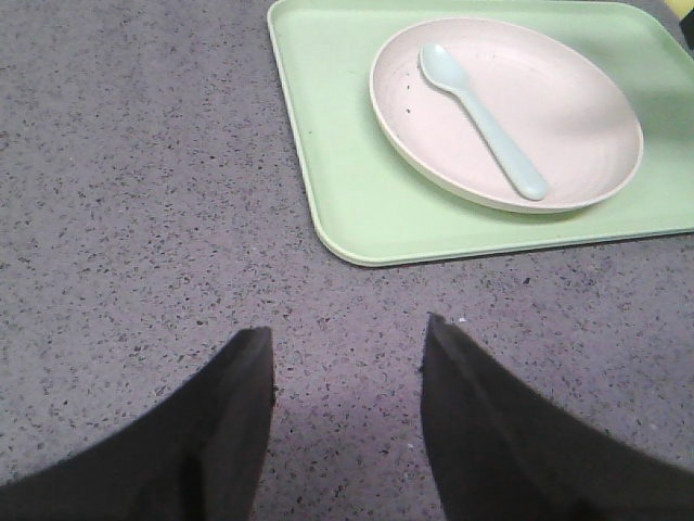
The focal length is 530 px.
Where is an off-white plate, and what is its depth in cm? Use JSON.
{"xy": [567, 114], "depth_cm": 41.5}
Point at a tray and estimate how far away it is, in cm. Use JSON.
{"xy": [380, 214], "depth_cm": 33.7}
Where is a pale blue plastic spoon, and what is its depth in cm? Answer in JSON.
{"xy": [441, 70], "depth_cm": 41.4}
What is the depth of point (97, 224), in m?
0.30
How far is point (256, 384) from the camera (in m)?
0.10
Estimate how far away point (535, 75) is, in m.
0.44
